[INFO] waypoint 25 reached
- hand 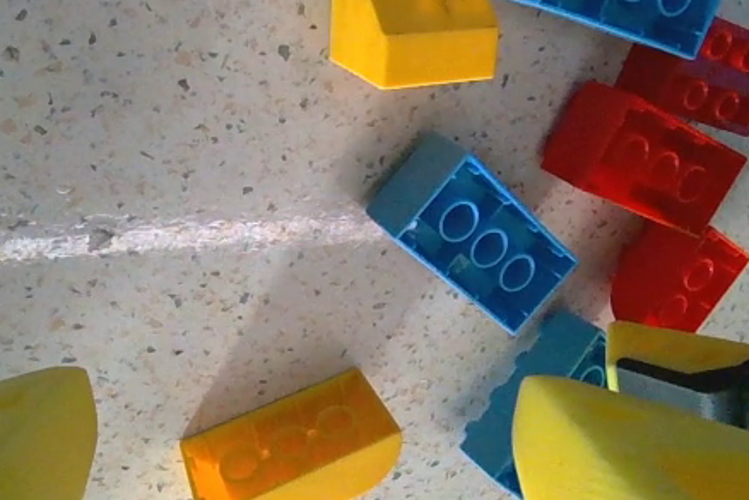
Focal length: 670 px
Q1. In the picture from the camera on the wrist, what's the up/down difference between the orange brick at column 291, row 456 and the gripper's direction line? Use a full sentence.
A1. The vertical component of the orange brick at column 291, row 456's offset from the gripper axis, in the wrist image, is 96 mm down.

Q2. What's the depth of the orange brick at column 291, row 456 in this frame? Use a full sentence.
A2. From where the picture was taken, the orange brick at column 291, row 456 is about 199 mm away.

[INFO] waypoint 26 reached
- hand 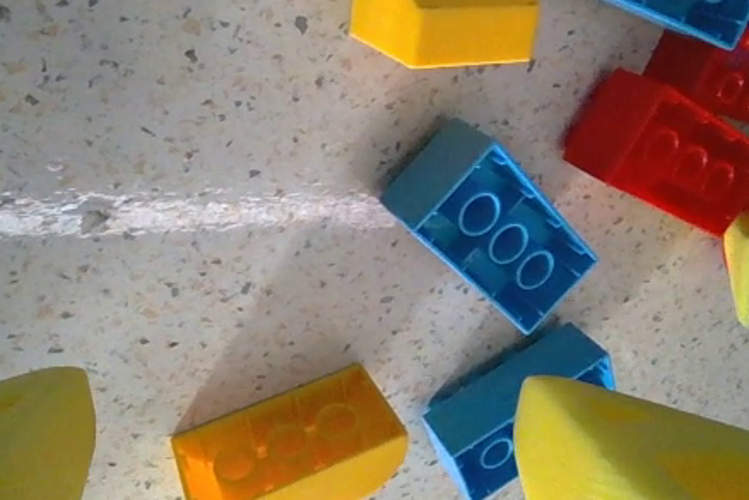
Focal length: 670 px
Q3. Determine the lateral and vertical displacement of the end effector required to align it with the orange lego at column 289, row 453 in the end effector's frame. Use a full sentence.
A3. To point right at the orange lego at column 289, row 453, I need to shift 4 mm left and 86 mm down.

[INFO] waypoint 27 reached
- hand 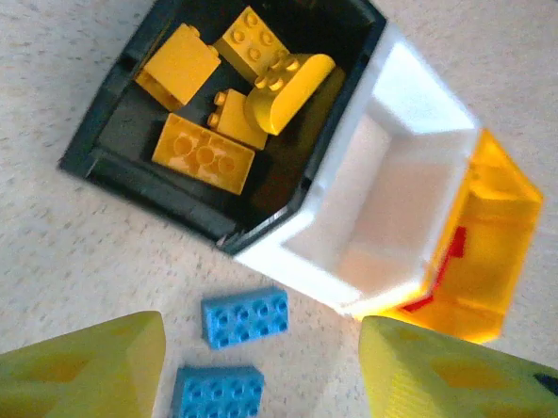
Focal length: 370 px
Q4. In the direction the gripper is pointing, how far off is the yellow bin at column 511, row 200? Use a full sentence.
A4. The axial distance from the jaws to the yellow bin at column 511, row 200 is 249 mm.

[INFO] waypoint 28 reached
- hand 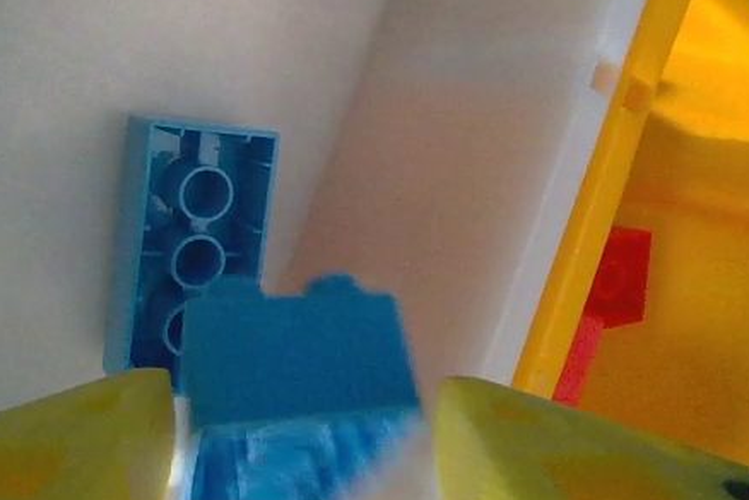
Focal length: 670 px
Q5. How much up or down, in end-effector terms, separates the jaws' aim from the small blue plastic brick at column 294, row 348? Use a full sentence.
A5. From the hand camera's perspective, the small blue plastic brick at column 294, row 348 is offset from the gripper centerline by 5 mm up.

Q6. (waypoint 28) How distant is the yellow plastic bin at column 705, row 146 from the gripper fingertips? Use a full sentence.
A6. The yellow plastic bin at column 705, row 146 is located 188 mm from the end effector's fingertips.

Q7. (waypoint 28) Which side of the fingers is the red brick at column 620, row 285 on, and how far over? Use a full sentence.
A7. The left/right displacement of the red brick at column 620, row 285 relative to the tool tip is 106 mm right.

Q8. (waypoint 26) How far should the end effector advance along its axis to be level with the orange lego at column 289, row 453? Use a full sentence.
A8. In the gripper's forward direction, the gap from the tips to the orange lego at column 289, row 453 measures 63 mm.

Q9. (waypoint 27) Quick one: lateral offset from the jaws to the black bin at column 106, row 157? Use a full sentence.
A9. Relative to the jaws, the side-to-side position of the black bin at column 106, row 157 is 83 mm left.

